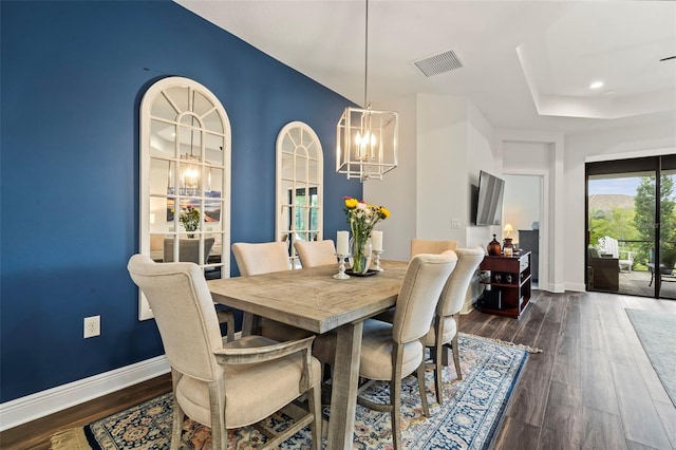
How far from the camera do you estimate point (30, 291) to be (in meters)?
1.81

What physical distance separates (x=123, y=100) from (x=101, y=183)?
609mm

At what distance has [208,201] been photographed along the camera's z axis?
8.97ft

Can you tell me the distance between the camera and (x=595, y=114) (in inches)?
189

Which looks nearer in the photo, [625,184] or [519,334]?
[519,334]

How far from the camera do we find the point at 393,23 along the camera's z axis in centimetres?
269

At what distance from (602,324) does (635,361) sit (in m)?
1.18

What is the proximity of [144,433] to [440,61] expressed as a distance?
3.91 meters

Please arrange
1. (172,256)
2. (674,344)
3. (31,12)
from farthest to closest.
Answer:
(674,344) > (172,256) > (31,12)

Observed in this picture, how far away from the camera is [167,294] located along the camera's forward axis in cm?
113

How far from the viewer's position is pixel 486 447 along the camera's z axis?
5.26 feet

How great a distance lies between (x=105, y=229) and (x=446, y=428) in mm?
2486

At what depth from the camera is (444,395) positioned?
6.86ft

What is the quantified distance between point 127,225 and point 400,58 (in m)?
2.97

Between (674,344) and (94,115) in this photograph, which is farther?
(674,344)

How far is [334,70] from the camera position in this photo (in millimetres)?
3555

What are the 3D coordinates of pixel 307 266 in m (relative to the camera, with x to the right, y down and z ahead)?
(-0.27, 0.37, 2.74)

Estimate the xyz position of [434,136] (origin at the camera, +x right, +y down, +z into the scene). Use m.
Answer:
(1.29, -1.18, 4.13)

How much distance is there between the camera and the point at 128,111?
2209 millimetres

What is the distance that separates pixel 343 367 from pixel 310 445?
21.2 inches

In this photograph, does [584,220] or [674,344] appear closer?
[674,344]

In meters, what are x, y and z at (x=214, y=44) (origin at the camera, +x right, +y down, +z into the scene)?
(-1.10, -1.61, 2.76)

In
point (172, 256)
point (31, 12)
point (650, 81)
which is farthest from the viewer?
point (650, 81)
